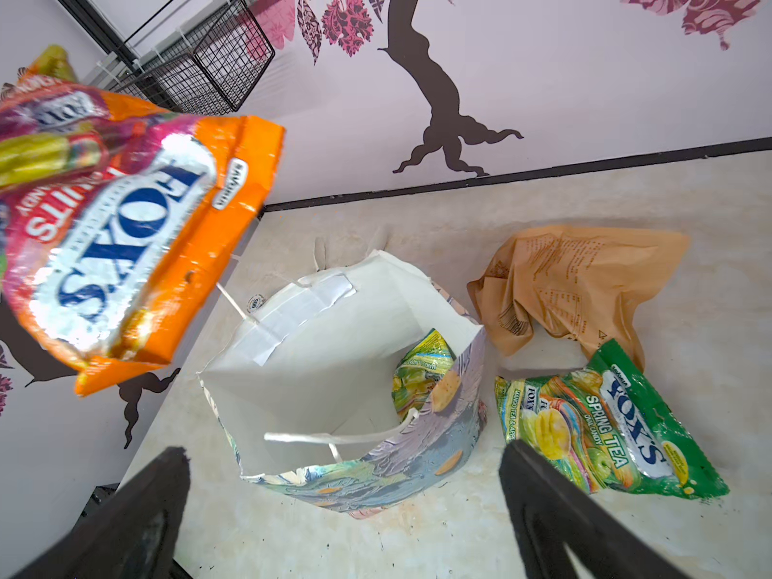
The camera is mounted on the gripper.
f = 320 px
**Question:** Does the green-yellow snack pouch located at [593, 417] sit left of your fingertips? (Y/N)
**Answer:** N

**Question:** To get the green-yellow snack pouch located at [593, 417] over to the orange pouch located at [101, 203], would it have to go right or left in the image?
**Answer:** left

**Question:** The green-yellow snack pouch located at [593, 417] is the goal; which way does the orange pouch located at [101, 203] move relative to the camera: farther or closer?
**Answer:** farther

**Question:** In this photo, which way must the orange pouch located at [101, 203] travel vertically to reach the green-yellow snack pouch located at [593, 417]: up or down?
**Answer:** down

